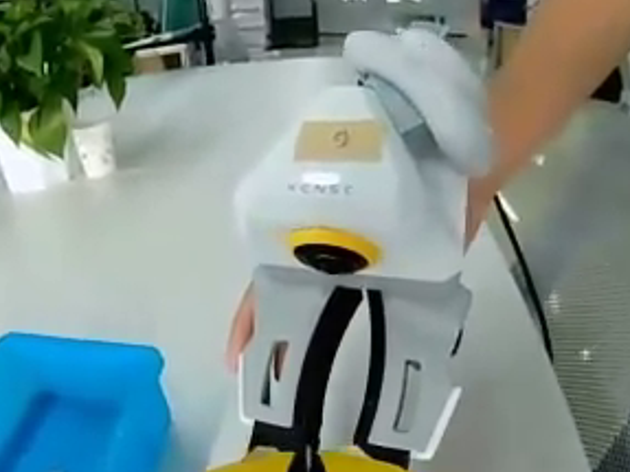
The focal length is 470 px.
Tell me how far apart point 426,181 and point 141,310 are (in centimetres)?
29.1

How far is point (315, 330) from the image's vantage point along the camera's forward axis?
6.91 inches

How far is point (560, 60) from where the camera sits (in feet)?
0.694

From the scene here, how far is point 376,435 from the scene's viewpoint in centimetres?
15.6

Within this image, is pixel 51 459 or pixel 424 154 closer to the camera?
pixel 424 154

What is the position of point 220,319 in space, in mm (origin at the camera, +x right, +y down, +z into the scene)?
(-71, 63, 342)

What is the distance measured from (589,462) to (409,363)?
16.0cm

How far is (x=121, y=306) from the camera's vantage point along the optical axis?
360 mm

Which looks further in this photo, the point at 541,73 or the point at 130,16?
the point at 130,16

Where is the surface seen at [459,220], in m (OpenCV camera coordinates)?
(0.047, -0.005, 0.146)

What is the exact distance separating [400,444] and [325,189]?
96 mm

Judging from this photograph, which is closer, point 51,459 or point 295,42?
point 51,459

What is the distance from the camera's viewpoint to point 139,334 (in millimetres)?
326

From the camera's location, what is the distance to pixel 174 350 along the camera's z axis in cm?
31.2

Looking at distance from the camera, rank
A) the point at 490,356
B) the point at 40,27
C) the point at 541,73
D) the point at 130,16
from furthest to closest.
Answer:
the point at 130,16 > the point at 40,27 > the point at 490,356 > the point at 541,73

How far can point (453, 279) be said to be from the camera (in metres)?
0.167

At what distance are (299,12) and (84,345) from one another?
18.675ft

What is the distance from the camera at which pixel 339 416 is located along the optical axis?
25.7cm

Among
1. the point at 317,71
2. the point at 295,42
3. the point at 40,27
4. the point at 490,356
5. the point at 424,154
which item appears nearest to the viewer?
the point at 424,154

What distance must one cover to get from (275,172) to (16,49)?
1.754 feet

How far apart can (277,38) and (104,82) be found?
5.228m

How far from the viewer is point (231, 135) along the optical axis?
0.783 metres

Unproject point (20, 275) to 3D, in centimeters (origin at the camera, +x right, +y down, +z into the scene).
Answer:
(-30.0, 3.9, 40.6)
